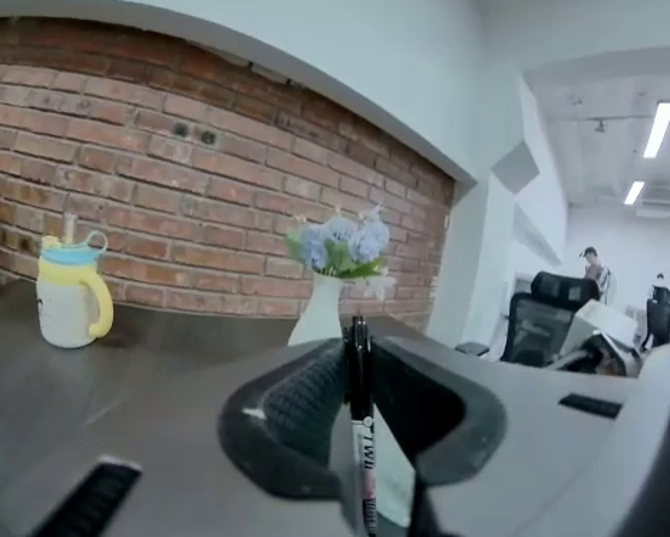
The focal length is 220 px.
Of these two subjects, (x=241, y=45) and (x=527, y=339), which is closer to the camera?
(x=241, y=45)

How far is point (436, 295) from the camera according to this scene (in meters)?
1.046

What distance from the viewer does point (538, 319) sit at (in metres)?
0.841

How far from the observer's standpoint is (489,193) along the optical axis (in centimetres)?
82.9

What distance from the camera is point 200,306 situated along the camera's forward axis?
21.05 inches

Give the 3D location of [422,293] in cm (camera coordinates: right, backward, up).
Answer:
(41.6, -99.6, -12.9)

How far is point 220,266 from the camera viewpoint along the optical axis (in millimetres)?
542

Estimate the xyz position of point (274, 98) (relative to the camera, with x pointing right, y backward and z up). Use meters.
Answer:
(-0.183, -0.495, 0.474)

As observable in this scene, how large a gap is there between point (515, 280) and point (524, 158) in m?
1.198

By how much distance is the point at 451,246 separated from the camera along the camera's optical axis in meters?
0.988

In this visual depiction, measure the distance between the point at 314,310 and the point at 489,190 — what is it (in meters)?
0.980

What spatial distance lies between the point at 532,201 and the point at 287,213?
2024mm

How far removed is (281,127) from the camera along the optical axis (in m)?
0.528

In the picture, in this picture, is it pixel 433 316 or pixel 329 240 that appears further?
pixel 433 316

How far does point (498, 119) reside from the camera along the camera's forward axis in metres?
0.718

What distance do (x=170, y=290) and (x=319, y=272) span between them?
1.351ft

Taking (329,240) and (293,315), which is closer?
(329,240)

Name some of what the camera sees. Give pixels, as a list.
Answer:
- black pen [362, 441]
